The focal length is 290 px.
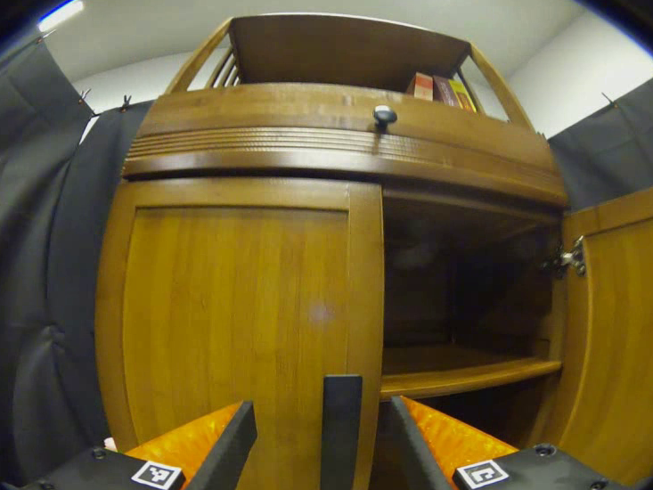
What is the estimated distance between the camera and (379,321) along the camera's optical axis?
9.45 inches

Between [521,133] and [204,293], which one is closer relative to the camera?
[204,293]

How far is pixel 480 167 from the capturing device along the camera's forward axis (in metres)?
0.291

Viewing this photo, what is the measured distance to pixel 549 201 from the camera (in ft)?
0.953

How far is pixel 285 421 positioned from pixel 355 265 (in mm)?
176

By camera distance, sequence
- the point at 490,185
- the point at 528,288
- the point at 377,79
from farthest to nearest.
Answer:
the point at 377,79 > the point at 528,288 > the point at 490,185

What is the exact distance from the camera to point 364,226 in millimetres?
261

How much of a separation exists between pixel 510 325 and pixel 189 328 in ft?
1.490

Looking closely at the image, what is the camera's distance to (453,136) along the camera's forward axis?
30.1 centimetres

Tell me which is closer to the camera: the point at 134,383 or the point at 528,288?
the point at 134,383

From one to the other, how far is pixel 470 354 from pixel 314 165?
389 mm

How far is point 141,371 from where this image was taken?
202mm

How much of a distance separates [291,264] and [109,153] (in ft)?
3.183

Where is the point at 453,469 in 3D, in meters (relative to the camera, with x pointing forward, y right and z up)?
(0.065, 0.049, -0.092)

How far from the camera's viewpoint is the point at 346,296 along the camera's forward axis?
0.798ft

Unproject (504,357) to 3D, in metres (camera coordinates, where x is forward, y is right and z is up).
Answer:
(0.327, 0.264, -0.178)

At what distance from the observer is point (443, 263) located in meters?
0.592

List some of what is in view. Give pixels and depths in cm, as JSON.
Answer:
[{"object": "small knob", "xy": [384, 115], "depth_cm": 27.8}, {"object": "dark vertical handle", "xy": [342, 433], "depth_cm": 19.3}]
